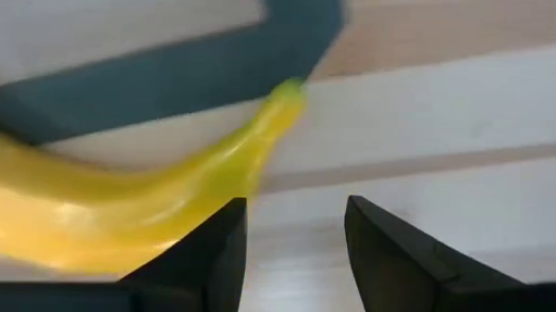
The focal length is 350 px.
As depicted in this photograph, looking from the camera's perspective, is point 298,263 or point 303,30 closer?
point 303,30

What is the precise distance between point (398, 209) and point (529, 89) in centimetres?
6.4

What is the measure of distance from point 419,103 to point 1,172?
0.150 meters

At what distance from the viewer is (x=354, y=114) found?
0.130 m

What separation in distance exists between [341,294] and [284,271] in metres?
0.031

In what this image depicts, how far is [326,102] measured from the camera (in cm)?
12.9

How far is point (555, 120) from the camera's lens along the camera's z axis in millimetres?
127

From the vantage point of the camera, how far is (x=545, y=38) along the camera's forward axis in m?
0.115

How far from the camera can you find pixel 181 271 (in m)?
0.060

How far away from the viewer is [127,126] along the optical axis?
138 mm

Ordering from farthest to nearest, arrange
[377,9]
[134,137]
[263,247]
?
[263,247]
[134,137]
[377,9]

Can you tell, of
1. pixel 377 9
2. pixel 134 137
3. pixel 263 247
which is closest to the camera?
pixel 377 9

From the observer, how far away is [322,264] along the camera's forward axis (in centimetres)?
16.6

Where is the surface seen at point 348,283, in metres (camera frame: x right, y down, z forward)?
(0.034, 0.062, 0.171)

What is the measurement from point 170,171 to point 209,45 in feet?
0.154

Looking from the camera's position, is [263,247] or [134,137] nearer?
[134,137]

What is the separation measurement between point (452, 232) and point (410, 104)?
0.064m

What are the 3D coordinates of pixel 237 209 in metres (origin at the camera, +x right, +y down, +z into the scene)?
(-0.011, 0.014, 0.092)

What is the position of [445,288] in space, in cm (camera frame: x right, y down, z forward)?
(2.7, 2.1, 5.7)

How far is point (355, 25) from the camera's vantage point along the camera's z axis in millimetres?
116

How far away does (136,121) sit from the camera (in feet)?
0.448

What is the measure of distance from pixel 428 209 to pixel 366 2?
87 mm

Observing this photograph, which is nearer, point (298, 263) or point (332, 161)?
point (332, 161)
